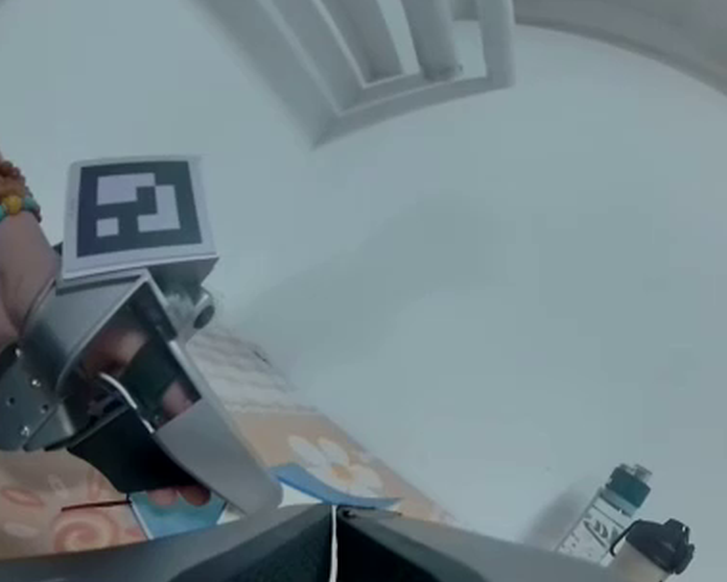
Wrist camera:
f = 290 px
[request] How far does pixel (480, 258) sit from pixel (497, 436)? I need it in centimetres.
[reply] Around 37.0 centimetres.
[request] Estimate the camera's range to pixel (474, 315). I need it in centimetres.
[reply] Around 57.8 centimetres.
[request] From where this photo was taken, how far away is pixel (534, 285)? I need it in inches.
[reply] Around 22.0 inches.
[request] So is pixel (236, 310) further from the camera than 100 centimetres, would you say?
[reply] No.
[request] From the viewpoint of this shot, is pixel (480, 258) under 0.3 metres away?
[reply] No.
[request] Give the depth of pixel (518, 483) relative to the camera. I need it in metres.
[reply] Around 0.416 metres.
